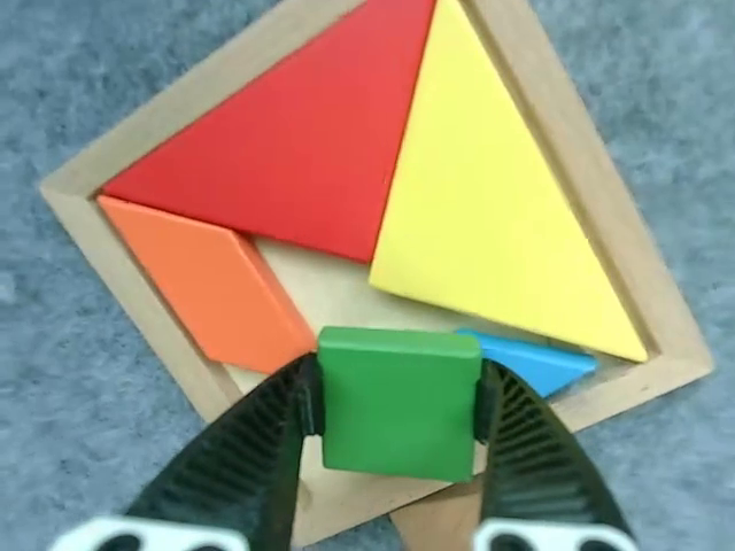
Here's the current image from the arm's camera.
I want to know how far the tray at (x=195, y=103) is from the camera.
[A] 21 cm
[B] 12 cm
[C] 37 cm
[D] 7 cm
B
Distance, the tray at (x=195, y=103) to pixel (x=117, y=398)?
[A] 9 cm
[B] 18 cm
A
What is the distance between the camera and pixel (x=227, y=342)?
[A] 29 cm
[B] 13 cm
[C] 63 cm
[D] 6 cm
B
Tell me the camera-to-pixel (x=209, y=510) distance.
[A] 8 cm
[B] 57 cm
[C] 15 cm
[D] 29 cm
A
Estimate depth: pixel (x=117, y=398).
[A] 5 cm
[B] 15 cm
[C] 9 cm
B
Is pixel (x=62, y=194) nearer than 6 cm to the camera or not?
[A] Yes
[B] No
B
